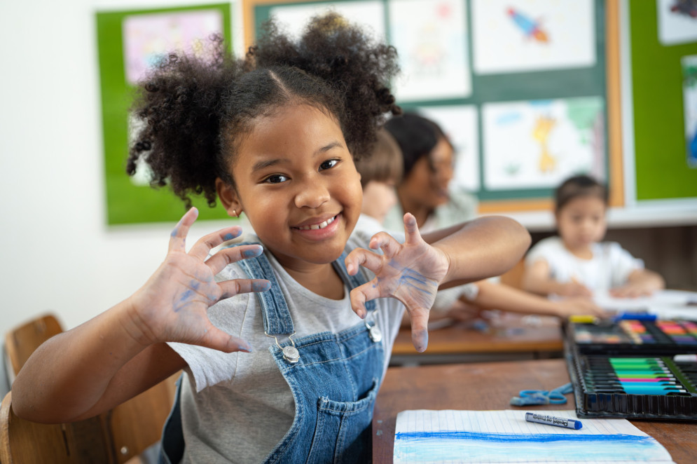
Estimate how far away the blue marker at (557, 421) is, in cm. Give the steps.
Edge pixels: (524, 415), (582, 425)
True size across the view ≈ 7.0 cm
Size in the image = √((582 - 524)² + (425 - 415)²) = 59 px
Focal length ≈ 580 px
Distance = focal length × true size / size in the image = 580 × 7.0 / 59 = 68.8 cm
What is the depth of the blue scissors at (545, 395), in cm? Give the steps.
Edge pixels: (510, 401), (573, 391)
True size across the view ≈ 9.2 cm
Size in the image = √((573 - 510)² + (401 - 391)²) = 64 px
Distance = focal length × true size / size in the image = 580 × 9.2 / 64 = 83.4 cm
